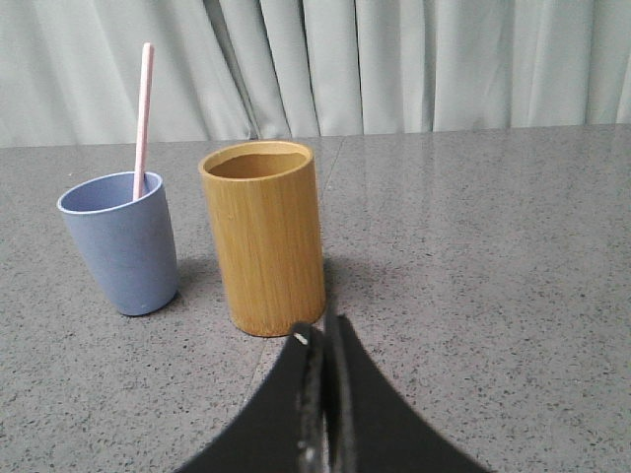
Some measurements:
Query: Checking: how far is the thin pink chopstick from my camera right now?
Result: 408 mm
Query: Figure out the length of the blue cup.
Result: 121 mm
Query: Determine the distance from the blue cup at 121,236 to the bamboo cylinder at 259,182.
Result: 123 mm
